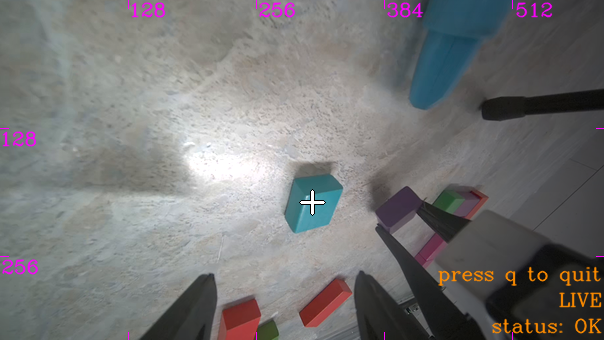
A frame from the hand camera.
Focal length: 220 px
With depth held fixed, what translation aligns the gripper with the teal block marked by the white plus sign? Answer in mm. The move is 15mm to the right and 6mm up.
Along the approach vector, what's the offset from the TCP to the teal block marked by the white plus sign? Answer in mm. 43mm or so.
